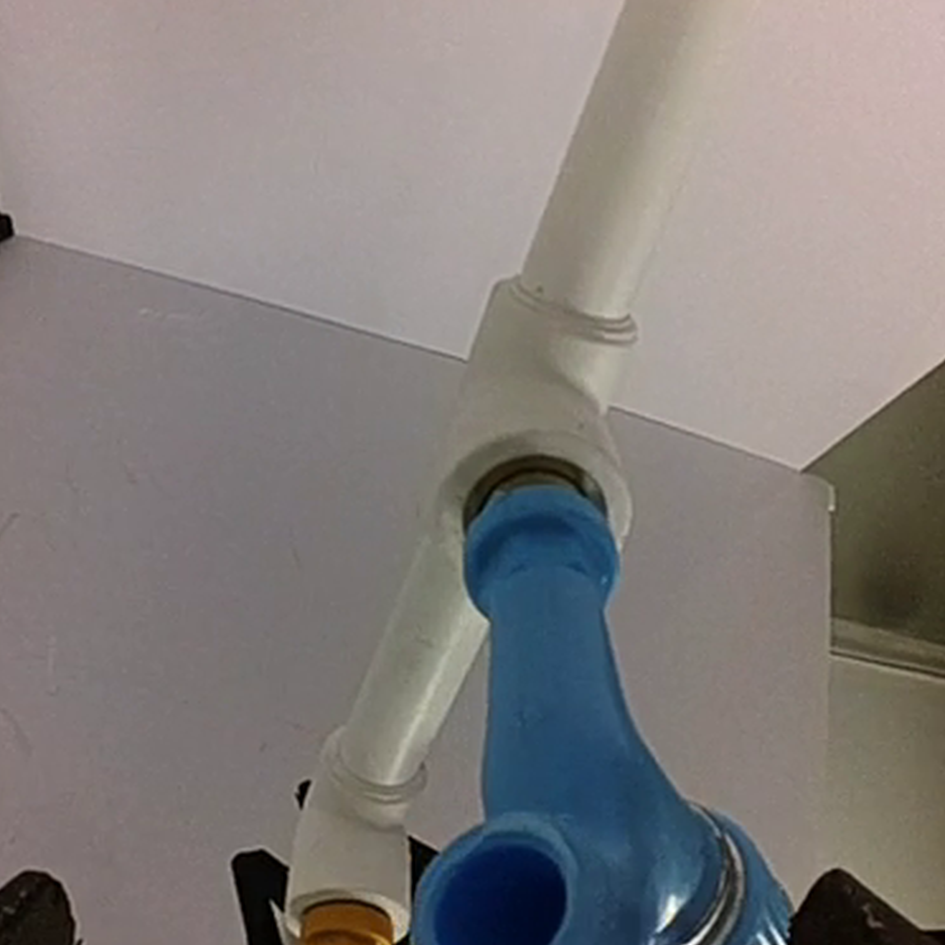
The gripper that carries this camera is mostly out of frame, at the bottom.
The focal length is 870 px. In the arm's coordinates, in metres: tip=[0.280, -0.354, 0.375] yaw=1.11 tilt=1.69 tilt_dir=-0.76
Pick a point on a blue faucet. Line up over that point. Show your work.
Blue faucet: pixel (605, 900)
Going straight down, the gripper lands: left of the picture
Offset right in the picture ≈ 0.015 m
Offset up in the picture ≈ 0.001 m
Picture right, in the arm's axes = (cos(yaw), sin(yaw)) = (cos(1.11), sin(1.11)) = (0.445, 0.896)
Picture up, in the arm's axes = (-sin(yaw), cos(yaw)) = (-0.896, 0.445)
Move = offset right × picture right + offset up × picture up = 0.015 × (0.445, 0.896) + 0.001 × (-0.896, 0.445) = (0.006, 0.014) m
Goal = tip + move = (0.280, -0.354) + (0.006, 0.014) = (0.286, -0.340) m
Length of the move = √(0.006² + 0.014²) = 0.015 m
Already lined up (within 0.02 m)? 0.015 < 0.02, so yes
